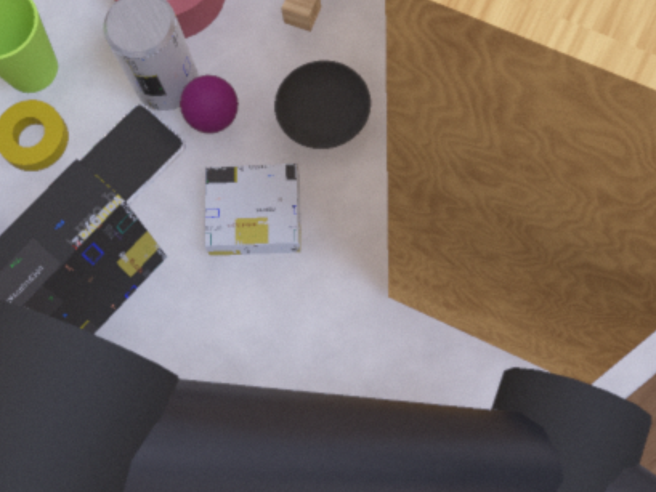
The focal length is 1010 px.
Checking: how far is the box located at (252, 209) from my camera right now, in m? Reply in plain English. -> The depth of the box located at (252, 209) is 0.946 metres.
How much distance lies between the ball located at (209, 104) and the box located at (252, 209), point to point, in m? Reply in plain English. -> Going straight from the ball located at (209, 104) to the box located at (252, 209) covers 0.107 metres.
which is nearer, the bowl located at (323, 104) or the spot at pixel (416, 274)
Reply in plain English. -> Measured from the camera, the closer of the bowl located at (323, 104) and the spot at pixel (416, 274) is the spot at pixel (416, 274).
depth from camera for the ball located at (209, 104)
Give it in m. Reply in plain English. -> The distance from the camera to the ball located at (209, 104) comes out to 0.955 metres.
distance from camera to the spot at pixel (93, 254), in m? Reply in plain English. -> Seen from the camera, the spot at pixel (93, 254) lies at a depth of 0.834 metres.
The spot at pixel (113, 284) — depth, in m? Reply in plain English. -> The spot at pixel (113, 284) sits 0.908 metres from the camera.
